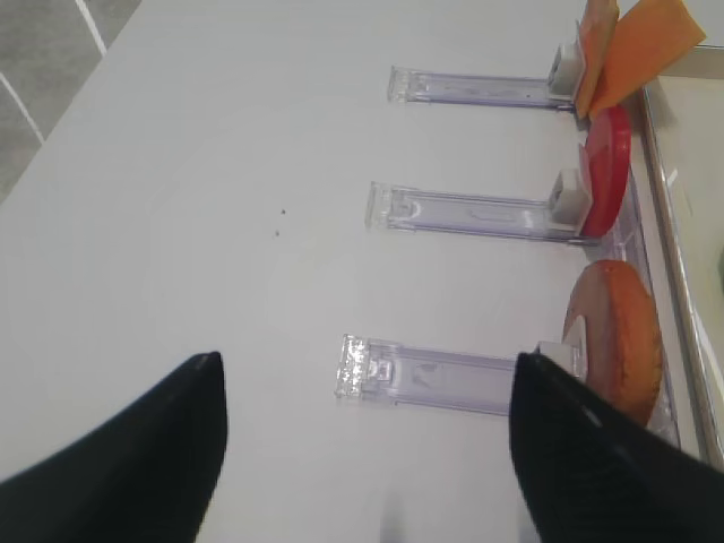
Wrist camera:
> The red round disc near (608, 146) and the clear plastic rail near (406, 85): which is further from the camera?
the clear plastic rail
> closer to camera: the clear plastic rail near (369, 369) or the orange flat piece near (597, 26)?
the clear plastic rail
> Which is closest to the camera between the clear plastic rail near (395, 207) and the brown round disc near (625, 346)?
the brown round disc
